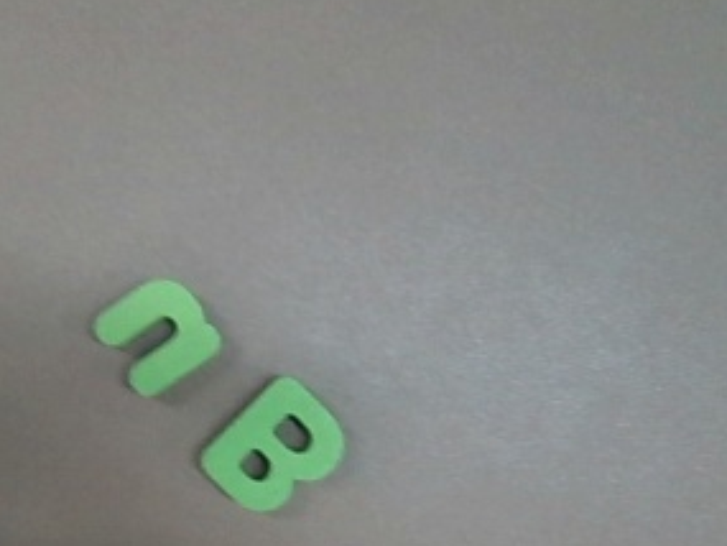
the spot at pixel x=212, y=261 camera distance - 24.0 centimetres
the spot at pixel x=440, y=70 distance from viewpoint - 25.0 centimetres
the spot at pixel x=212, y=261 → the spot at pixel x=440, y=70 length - 7.2 centimetres
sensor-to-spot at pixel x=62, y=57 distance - 23.9 centimetres
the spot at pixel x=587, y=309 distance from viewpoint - 25.1 centimetres
